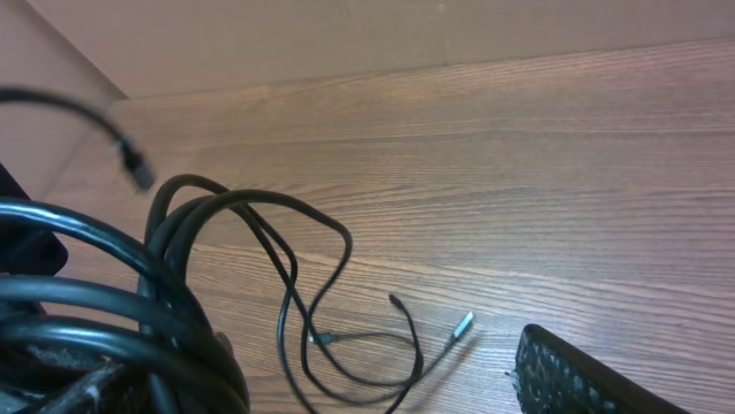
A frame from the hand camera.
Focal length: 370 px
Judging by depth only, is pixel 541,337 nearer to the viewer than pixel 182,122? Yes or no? yes
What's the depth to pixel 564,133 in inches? 20.3 inches
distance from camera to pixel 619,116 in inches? 19.8 inches
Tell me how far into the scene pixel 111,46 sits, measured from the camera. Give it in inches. 32.0 inches
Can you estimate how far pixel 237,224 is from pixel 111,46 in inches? 21.8 inches
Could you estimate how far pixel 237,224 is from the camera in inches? 24.2 inches
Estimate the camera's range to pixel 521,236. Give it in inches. 18.1 inches
